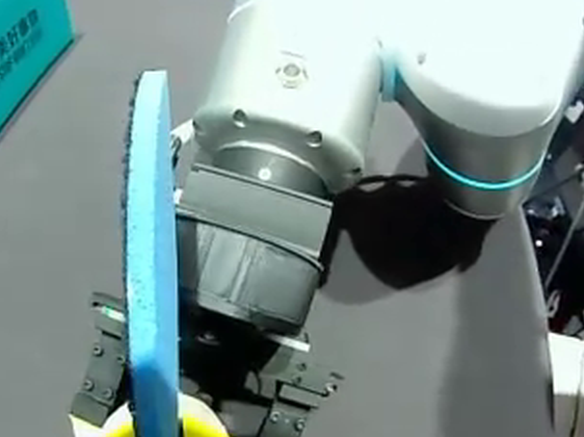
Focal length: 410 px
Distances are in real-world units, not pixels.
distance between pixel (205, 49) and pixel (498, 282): 18 inches
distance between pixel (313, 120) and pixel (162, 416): 6 inches
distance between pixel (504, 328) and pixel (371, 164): 8 inches
